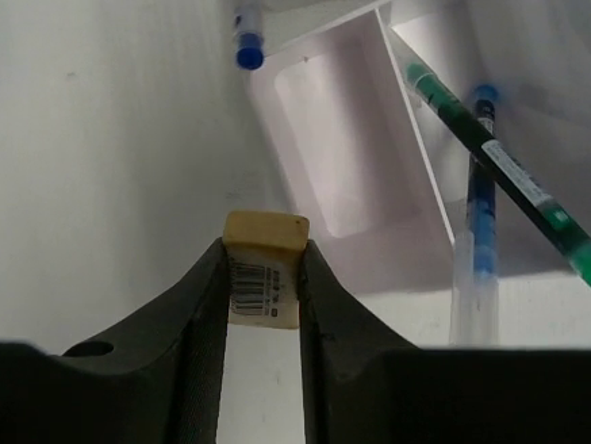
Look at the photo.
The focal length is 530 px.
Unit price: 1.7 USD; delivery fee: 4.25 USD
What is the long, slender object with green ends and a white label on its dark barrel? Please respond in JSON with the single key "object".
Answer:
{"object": "pen"}
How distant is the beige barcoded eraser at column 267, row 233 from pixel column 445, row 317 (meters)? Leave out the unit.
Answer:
0.166
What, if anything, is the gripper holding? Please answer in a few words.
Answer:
A small beige block with a barcode
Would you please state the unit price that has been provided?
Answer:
The unit price is 1.7 USD.
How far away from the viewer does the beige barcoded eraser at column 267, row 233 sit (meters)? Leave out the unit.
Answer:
0.140
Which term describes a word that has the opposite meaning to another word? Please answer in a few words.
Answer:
An antonym
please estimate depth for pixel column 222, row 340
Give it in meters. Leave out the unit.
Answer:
0.132
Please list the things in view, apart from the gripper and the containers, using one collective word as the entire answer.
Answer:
Stationery
